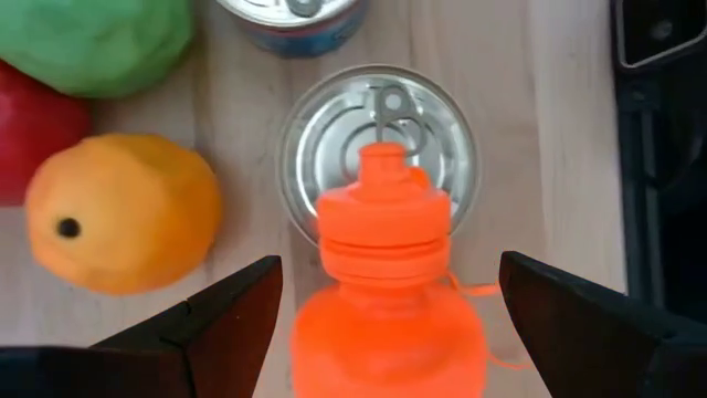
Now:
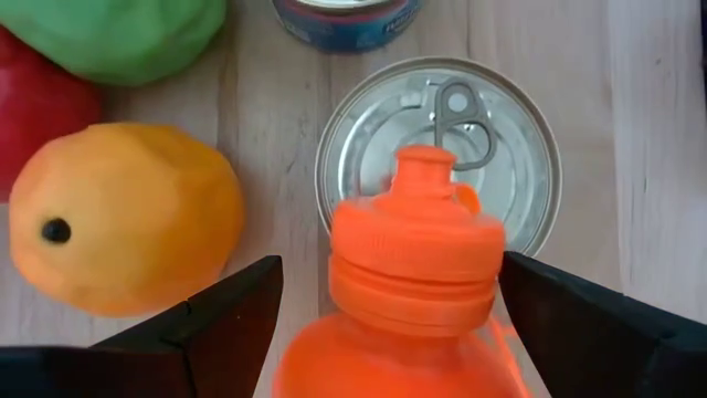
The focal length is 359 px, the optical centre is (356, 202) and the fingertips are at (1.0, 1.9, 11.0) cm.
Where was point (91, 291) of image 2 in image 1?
[100, 277]
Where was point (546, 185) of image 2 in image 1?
[468, 165]
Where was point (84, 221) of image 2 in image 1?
[91, 219]
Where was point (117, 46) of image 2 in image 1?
[100, 68]
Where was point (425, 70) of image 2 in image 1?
[366, 75]
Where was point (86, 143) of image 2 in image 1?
[85, 156]
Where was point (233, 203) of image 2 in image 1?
[212, 196]
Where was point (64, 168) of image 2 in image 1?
[69, 178]
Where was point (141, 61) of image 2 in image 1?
[122, 78]
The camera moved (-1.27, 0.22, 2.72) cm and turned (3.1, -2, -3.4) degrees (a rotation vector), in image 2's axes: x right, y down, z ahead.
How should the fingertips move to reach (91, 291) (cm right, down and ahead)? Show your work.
Same point in image 1: (100, 277)
Lens distortion: small
Without the rotation = (100, 277) rotated by (-3.1, 2, 3.4) degrees = (111, 281)
Shift in x = 111 - 91 = 20 px
Pixels from centre = 111 - 356 = -245 px
Depth = (focal length * move right - pixels from centre * move ahead) / shift = (359 * (-1.27) - (-245) * 2.72) / 20 = (-455.93 - (-666.4)) / 20 = 210.47 / 20 = 10.5 cm
Right of the camera = (x - centre x) * depth / focal length = (91 - 356) * 10.5 / 359 = -7.8 cm
Down from the camera = (y - centre y) * depth / focal length = (291 - 202) * 10.5 / 359 = 2.6 cm
From the fingertips = (right, down, depth) - fingertips = (-7.8, 2.6, 10.5) - (1.0, 1.9, 11.0) = (-8.8, 0.7, -0.5) cm
Between the fingers? no
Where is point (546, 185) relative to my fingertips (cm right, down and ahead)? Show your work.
Same point in image 1: (468, 165)
Lens distortion: small
Without the rotation = (468, 165) rotated by (-3.1, 2, 3.4) degrees = (483, 191)
Shift in x = 483 - 546 = -63 px
Pixels from centre = 483 - 356 = 127 px
Depth = (focal length * move right - pixels from centre * move ahead) / shift = (359 * (-1.27) - 127 * 2.72) / (-63) = (-455.93 - 345.44) / (-63) = -801.37 / (-63) = 12.7 cm
Right of the camera = (x - centre x) * depth / focal length = (546 - 356) * 12.7 / 359 = 6.7 cm
Down from the camera = (y - centre y) * depth / focal length = (185 - 202) * 12.7 / 359 = -0.6 cm
From the fingertips = (right, down, depth) - fingertips = (6.7, -0.6, 12.7) - (1.0, 1.9, 11.0) = (5.7, -2.5, 1.7) cm
Between the fingers? no
